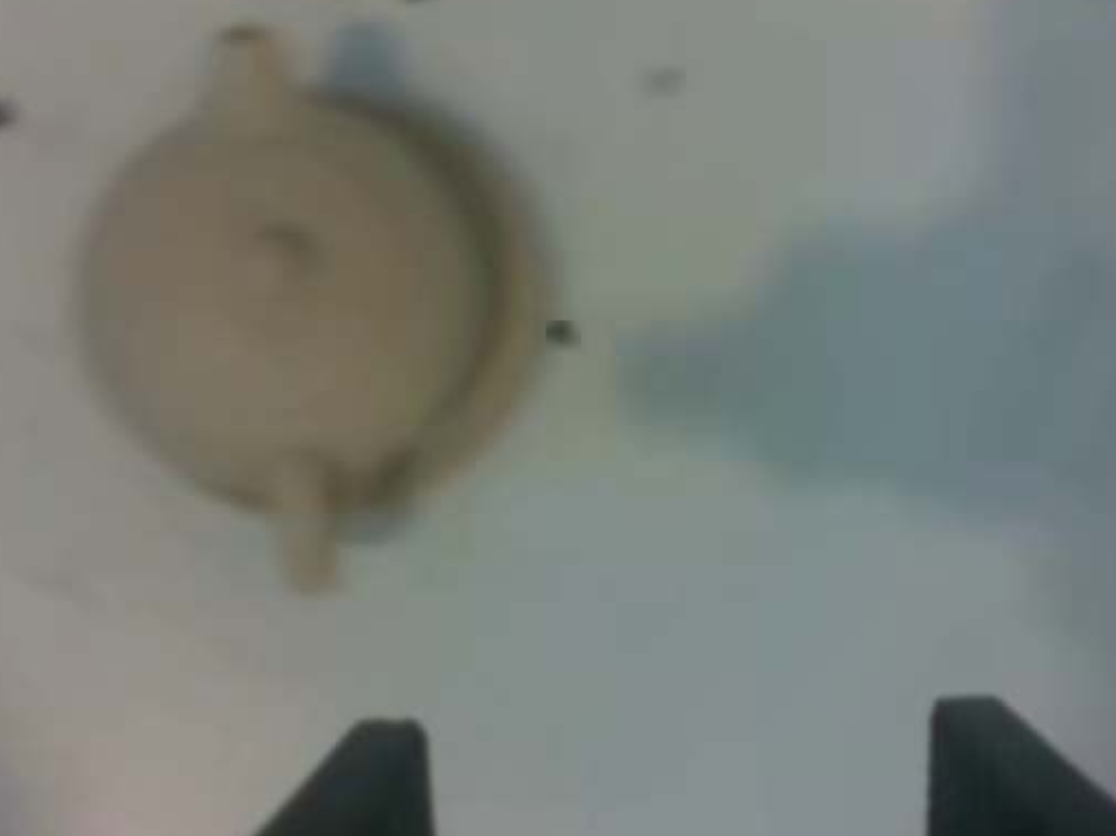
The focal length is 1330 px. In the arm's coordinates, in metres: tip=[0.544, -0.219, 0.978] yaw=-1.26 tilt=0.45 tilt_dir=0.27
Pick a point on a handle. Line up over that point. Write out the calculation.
Handle: pixel (297, 479)
Where the gripper would land: (585, 590)
Gap right in the picture ~ -0.065 m
Gap up in the picture ~ 0.028 m
Picture right, in the arm's axes = (cos(yaw), sin(yaw)) = (cos(-1.26), sin(-1.26)) = (0.306, -0.952)
Picture up, in the arm's axes = (-sin(yaw), cos(yaw)) = (0.952, 0.306)
Move = gap right * picture right + gap up * picture up = -0.065 * (0.306, -0.952) + 0.028 * (0.952, 0.306) = (0.007, 0.070) m
New position = tip + move = (0.544, -0.219) + (0.007, 0.070) = (0.551, -0.149) m
Length of the move = sqrt(0.007**2 + 0.070**2) = 0.070 m
Lined up already (within 0.02 m)? 0.070 >= 0.02, so no
